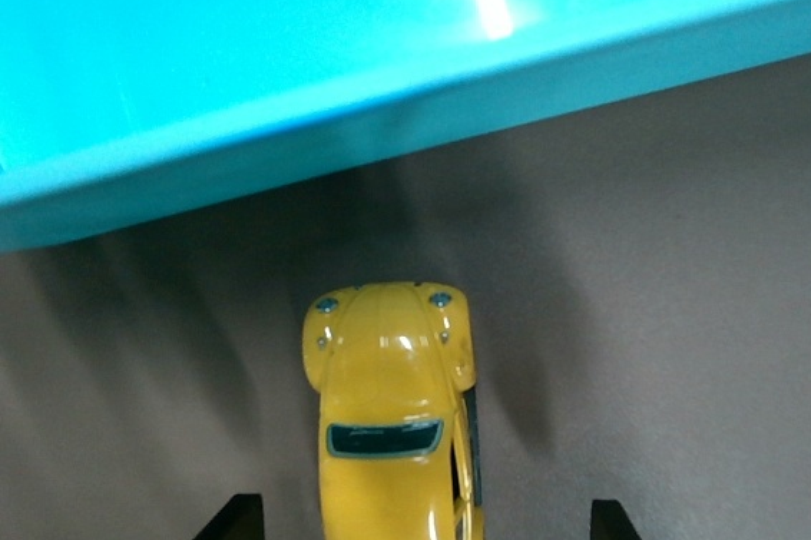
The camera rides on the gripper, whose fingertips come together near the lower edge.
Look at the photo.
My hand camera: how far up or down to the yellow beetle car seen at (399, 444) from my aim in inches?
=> up 1.2
